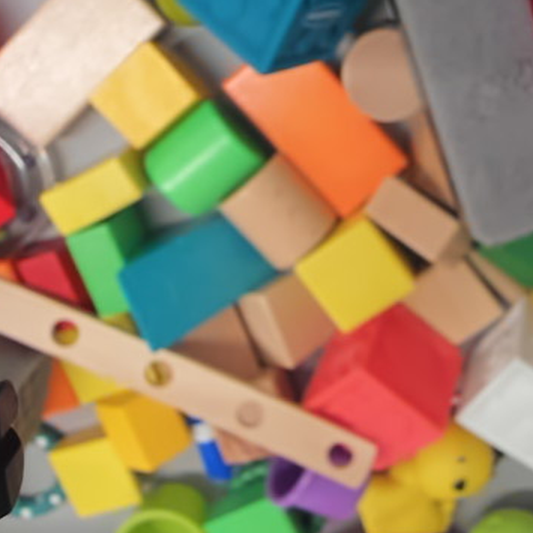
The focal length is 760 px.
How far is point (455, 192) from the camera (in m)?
0.33
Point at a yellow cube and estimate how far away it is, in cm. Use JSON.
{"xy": [355, 275], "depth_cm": 37.5}
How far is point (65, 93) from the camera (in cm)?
37.1
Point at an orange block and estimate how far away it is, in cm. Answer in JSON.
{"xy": [302, 110], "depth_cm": 37.3}
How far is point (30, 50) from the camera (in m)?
0.36
